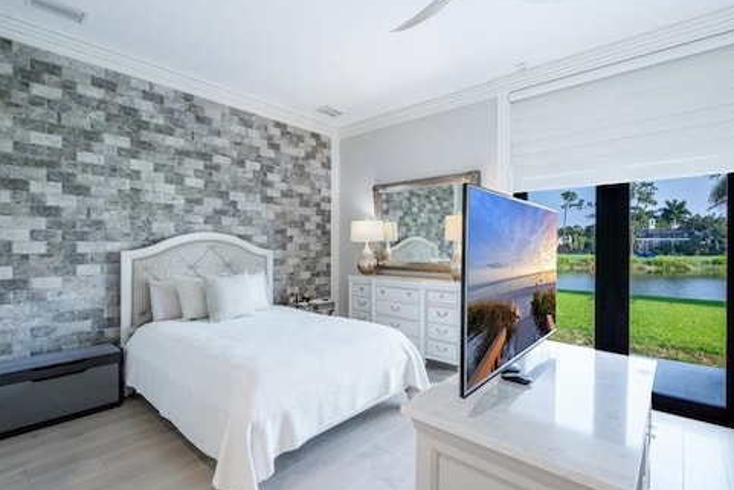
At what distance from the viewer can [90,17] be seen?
2.56 m

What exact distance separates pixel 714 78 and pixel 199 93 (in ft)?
13.4

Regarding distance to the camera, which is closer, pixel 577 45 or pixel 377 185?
pixel 577 45

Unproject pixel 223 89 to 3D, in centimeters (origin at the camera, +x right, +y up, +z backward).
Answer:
(-142, 153, -367)

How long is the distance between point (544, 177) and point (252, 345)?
274 cm

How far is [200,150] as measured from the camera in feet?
11.7

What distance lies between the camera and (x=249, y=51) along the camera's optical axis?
299 cm

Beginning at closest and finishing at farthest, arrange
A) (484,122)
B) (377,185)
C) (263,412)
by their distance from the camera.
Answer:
(263,412) < (484,122) < (377,185)

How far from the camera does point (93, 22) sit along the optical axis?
2617mm

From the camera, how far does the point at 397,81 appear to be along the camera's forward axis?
3.53 metres

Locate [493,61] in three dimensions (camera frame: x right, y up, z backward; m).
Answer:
(1.06, 1.54, -3.15)

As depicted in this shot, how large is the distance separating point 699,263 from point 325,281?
3.60 metres

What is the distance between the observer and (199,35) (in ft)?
9.14

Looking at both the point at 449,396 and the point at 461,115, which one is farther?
the point at 461,115

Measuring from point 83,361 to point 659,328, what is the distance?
4265 mm

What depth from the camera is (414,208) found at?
4193 millimetres

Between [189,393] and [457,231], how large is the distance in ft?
8.25

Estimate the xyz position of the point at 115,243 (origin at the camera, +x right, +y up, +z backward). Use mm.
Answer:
(-2058, 10, -3031)

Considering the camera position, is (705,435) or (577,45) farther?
(577,45)

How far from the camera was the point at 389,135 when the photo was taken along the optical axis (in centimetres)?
440

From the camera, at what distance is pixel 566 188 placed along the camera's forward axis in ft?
10.6

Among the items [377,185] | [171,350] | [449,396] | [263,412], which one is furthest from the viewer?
[377,185]

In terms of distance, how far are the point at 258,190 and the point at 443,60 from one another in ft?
7.36
